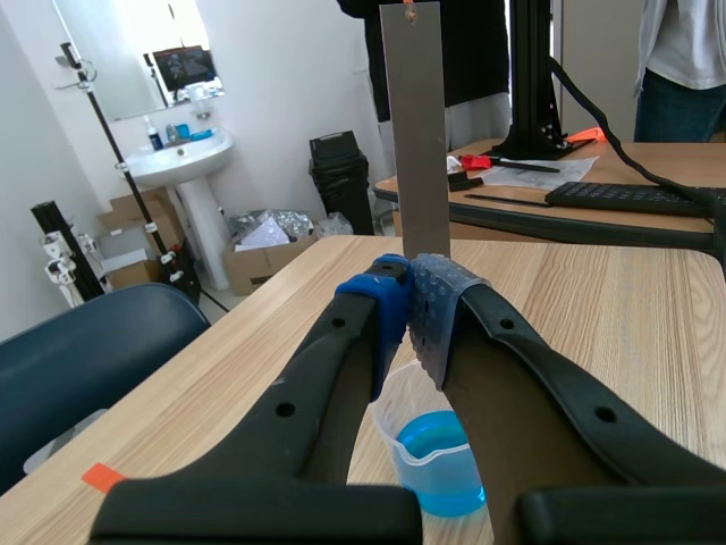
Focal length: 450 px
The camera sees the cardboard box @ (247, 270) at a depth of 86.4 in.
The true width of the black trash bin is 10.9 in.
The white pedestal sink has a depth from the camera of 85.5 in.
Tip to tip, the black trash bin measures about 18.0 in.
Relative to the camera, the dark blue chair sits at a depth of 22.6 in.
